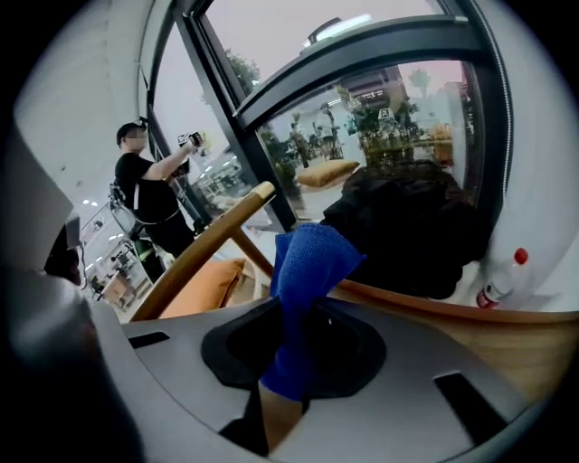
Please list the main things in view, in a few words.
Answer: Blue cloth, gripper, person, wooden chair, cushions, dark fabric, bottle, windows, plants.
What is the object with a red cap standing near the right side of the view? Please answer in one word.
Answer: Bottle
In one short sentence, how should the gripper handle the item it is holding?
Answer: Keep a firm grip on the soft fabric so that it does not slip out.
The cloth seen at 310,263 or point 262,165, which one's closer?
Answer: the cloth seen at 310,263
